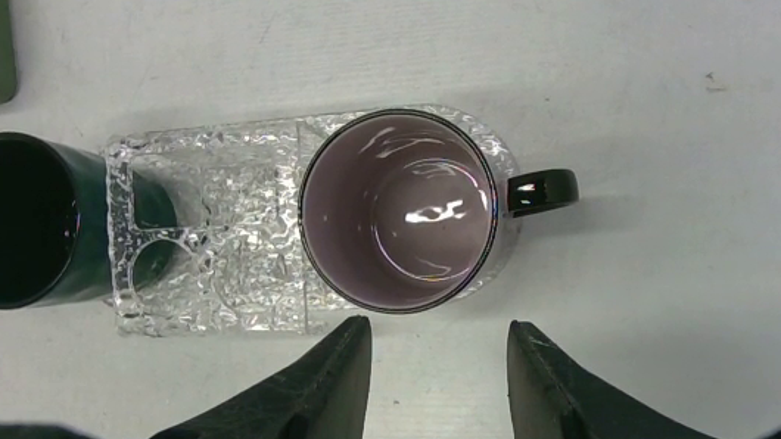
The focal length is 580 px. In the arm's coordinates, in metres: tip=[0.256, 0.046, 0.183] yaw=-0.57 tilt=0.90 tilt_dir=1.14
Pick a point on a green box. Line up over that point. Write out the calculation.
Green box: at (3, 47)
Spot straight below the gripper: (498, 298)
Gap right in the picture ~ -0.323 m
Gap up in the picture ~ 0.160 m
Picture right, in the arm's axes = (cos(yaw), sin(yaw)) = (cos(-0.57), sin(-0.57)) = (0.842, -0.540)
Picture up, in the arm's axes = (-sin(yaw), cos(yaw)) = (0.540, 0.842)
Move = gap right * picture right + gap up * picture up = -0.323 * (0.842, -0.540) + 0.160 * (0.540, 0.842) = (-0.186, 0.309) m
New position = tip + move = (0.256, 0.046) + (-0.186, 0.309) = (0.070, 0.355) m
Distance to move = sqrt((-0.186)**2 + 0.309**2) = 0.361 m
Lined up before the move (within 0.02 m)? 0.361 >= 0.02, so no
